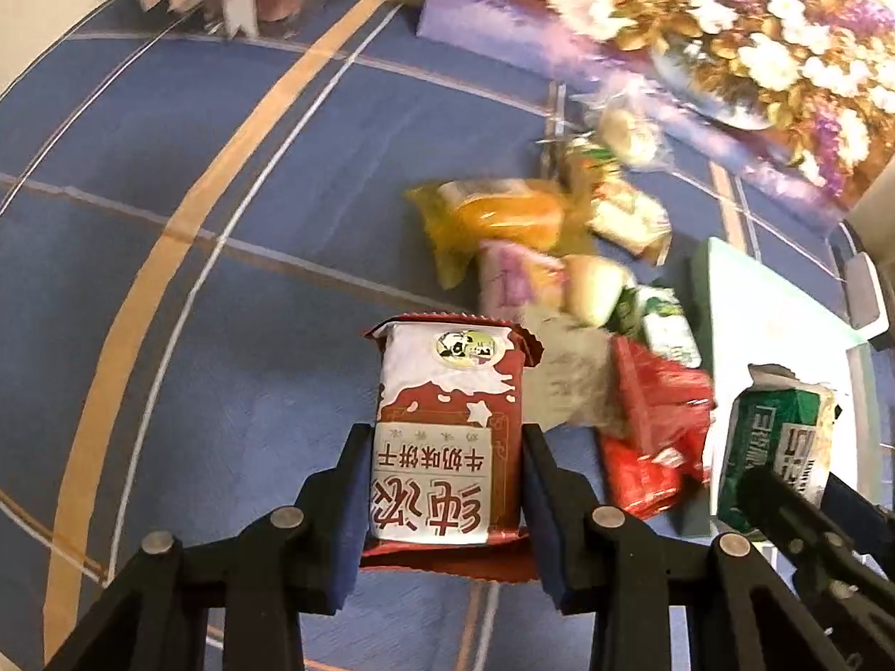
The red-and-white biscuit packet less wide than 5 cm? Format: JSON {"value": true}
